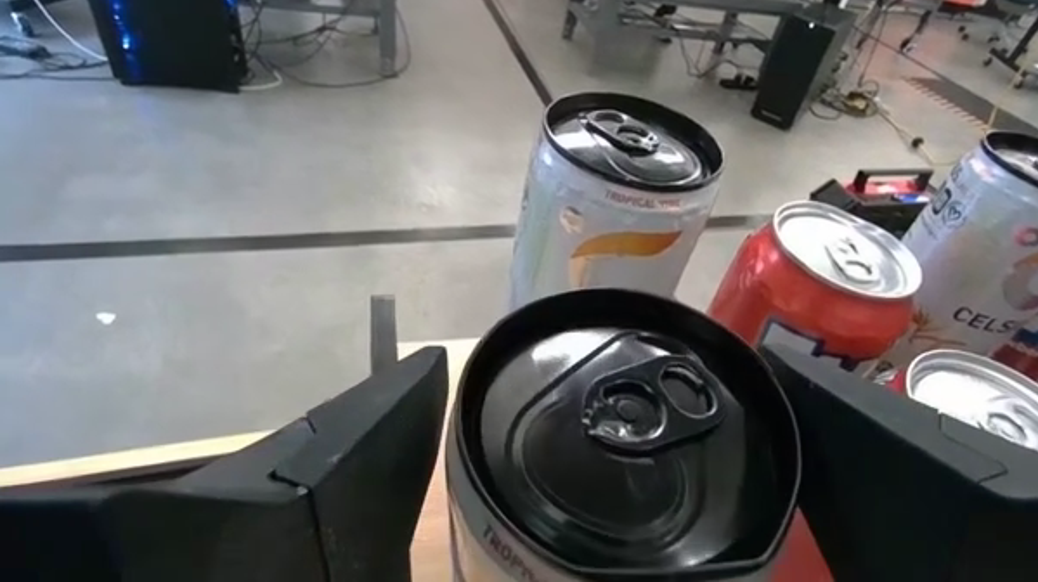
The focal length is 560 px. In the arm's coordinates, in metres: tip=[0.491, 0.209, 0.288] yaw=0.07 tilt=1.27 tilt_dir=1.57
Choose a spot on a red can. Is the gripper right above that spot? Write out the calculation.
Red can: at (822, 297)
Where the gripper would land: (608, 372)
Gap right in the picture ≈ 0.086 m
Gap up in the picture ≈ 0.070 m
Picture right, in the arm's axes = (cos(yaw), sin(yaw)) = (cos(0.07), sin(0.07)) = (0.998, 0.070)
Picture up, in the arm's axes = (-sin(yaw), cos(yaw)) = (-0.070, 0.998)
Move = gap right × picture right + gap up × picture up = 0.086 × (0.998, 0.070) + 0.070 × (-0.070, 0.998) = (0.081, 0.076) m
Target = tip + move = (0.491, 0.209) + (0.081, 0.076) = (0.572, 0.285) m
Length of the move = √(0.081² + 0.076²) = 0.111 m
Lined up (within 0.02 m)? 0.111 ≥ 0.02, so no
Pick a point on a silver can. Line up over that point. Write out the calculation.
Silver can: at (609, 193)
Where the gripper would land: (608, 372)
Gap right in the picture ≈ 0.002 m
Gap up in the picture ≈ 0.054 m
Picture right, in the arm's axes = (cos(yaw), sin(yaw)) = (cos(0.07), sin(0.07)) = (0.998, 0.070)
Picture up, in the arm's axes = (-sin(yaw), cos(yaw)) = (-0.070, 0.998)
Move = gap right × picture right + gap up × picture up = 0.002 × (0.998, 0.070) + 0.054 × (-0.070, 0.998) = (-0.002, 0.054) m
Target = tip + move = (0.491, 0.209) + (-0.002, 0.054) = (0.489, 0.263) m
Length of the move = √((-0.002)² + 0.054²) = 0.054 m
Already lined up (within 0.02 m)? 0.054 ≥ 0.02, so no
